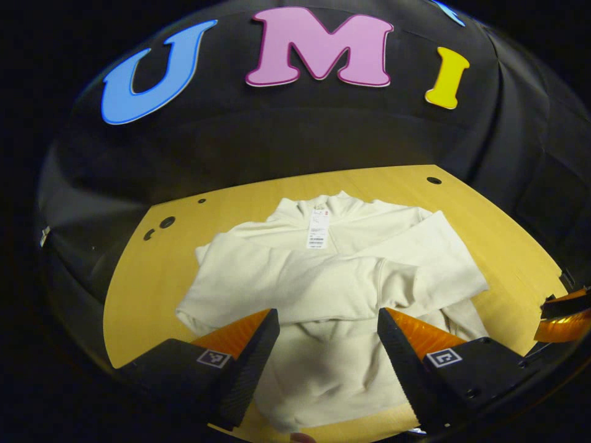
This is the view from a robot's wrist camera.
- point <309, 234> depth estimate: 37.3cm.
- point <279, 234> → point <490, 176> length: 84.4cm.
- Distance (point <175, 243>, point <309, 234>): 33.9cm.
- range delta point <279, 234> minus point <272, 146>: -10.9cm.
